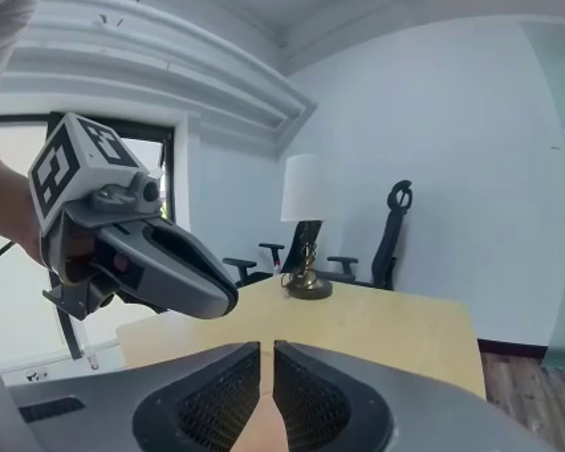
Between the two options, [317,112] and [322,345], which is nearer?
[322,345]

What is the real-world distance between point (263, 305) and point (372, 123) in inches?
63.52

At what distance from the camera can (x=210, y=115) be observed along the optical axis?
5.004 feet

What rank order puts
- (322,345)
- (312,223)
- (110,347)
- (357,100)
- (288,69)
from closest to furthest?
1. (322,345)
2. (312,223)
3. (110,347)
4. (357,100)
5. (288,69)

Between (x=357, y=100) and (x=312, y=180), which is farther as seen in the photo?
(x=357, y=100)

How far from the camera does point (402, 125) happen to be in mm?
1329

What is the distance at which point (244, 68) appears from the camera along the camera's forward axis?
135.1 centimetres

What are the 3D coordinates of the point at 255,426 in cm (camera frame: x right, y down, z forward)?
(-2.4, 21.5, 15.5)

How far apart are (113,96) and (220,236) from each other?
1.290 m

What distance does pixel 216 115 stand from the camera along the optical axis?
1.575 meters

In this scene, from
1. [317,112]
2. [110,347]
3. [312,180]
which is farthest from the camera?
[317,112]

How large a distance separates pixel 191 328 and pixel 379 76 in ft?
6.666

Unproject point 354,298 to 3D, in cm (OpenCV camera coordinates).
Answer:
(19.7, 19.3, 50.7)

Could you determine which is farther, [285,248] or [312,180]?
[285,248]

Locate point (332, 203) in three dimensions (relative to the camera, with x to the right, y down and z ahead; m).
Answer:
(0.129, -0.059, 0.515)

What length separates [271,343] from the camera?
316mm

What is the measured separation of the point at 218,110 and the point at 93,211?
181.6cm

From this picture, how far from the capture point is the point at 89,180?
0.098 metres

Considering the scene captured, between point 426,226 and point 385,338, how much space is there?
4.165 ft

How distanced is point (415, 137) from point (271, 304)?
152.4cm

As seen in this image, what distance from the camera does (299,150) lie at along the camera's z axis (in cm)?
193.3

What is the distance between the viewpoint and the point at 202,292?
0.380 ft

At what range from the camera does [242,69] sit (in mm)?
1344
